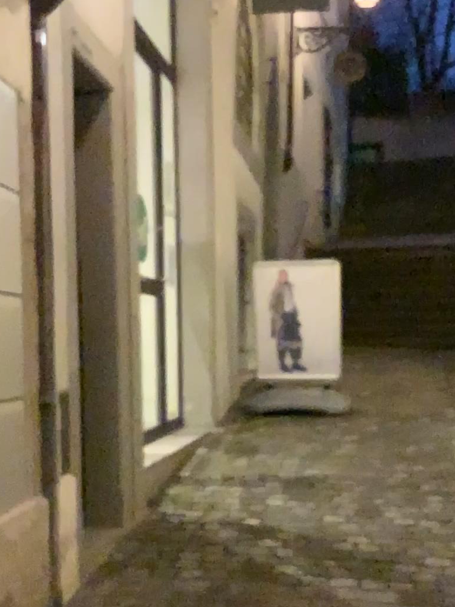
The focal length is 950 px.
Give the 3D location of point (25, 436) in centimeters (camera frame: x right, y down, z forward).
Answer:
(-63, 42, 297)

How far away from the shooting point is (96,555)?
3679 mm

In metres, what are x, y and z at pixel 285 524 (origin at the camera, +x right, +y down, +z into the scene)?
(0.26, 0.98, 4.13)

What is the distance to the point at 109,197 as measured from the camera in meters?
4.29

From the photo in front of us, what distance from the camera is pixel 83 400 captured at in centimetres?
397

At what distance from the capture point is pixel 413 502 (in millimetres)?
4478

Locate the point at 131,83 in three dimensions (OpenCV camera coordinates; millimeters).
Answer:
(-474, -1089, 4793)

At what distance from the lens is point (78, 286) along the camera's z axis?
3861 mm

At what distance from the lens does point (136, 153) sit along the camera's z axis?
4810 millimetres

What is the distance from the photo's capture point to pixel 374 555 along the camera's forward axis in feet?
12.2

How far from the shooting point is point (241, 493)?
4.64 metres

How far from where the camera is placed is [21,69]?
3022 mm
